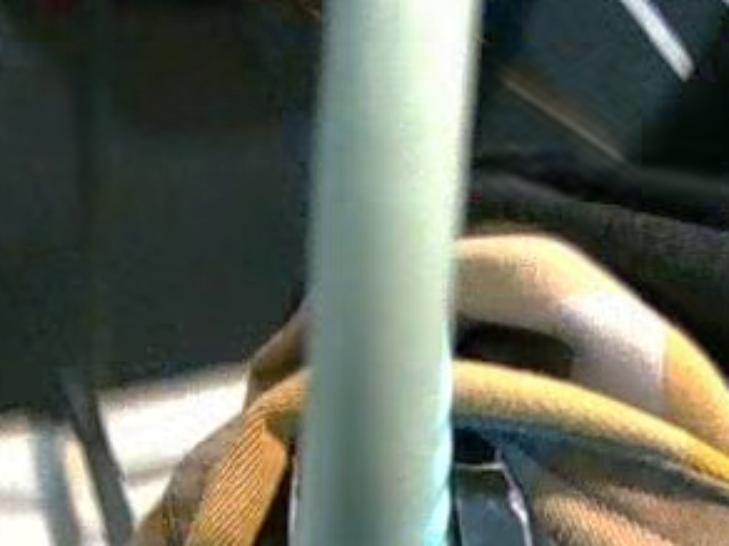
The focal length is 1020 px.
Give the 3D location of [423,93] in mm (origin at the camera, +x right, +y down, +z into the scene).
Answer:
(3, -10, 58)

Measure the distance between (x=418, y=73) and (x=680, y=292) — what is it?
0.08 m

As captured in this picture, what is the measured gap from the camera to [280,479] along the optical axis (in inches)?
3.69

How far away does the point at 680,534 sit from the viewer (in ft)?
0.33

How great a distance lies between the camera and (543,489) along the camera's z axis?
104mm

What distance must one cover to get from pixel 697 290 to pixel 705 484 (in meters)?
0.03

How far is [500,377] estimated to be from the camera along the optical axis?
0.10 metres

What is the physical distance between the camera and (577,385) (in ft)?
0.37

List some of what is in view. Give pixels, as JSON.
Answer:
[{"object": "pale hanger", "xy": [375, 347]}]

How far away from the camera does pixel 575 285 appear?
0.385ft

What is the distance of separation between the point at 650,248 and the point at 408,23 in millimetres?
82

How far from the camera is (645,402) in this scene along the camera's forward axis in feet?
0.36

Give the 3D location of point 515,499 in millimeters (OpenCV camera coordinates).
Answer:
(13, 20, 90)

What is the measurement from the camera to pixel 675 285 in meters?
0.13
